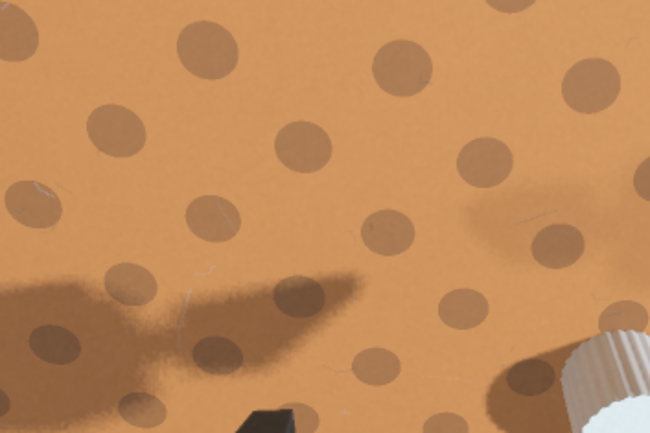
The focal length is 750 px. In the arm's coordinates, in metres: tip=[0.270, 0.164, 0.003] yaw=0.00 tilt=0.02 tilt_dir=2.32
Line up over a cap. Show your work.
Cap: at (623, 408)
Where the gripper would land: (460, 203)
Error right in the picture ≈ 0.041 m
Error up in the picture ≈ -0.047 m
Picture right, in the arm's axes = (cos(yaw), sin(yaw)) = (cos(0.00), sin(0.00)) = (1.000, 0.000)
Picture up, in the arm's axes = (-sin(yaw), cos(yaw)) = (0.000, 1.000)
Move = error right × picture right + error up × picture up = 0.041 × (1.000, 0.000) + (-0.047) × (0.000, 1.000) = (0.041, -0.047) m
Goal = tip + move = (0.270, 0.164) + (0.041, -0.047) = (0.311, 0.117) m
Length of the move = √(0.041² + (-0.047)²) = 0.062 m
Lined up before the move (within 0.02 m)? 0.062 ≥ 0.02, so no
